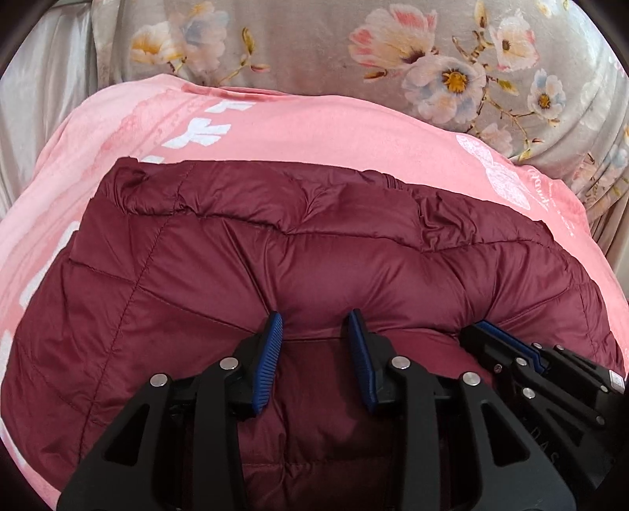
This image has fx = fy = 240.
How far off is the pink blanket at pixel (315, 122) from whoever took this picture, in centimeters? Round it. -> Approximately 38 cm.
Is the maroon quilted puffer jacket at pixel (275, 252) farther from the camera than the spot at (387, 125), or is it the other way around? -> The spot at (387, 125).
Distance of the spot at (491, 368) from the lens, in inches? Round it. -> Approximately 4 in.
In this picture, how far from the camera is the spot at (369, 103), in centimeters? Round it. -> Approximately 47 cm.
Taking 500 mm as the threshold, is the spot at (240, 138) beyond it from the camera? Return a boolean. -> False
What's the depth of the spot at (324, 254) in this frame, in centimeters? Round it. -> Approximately 14 cm.
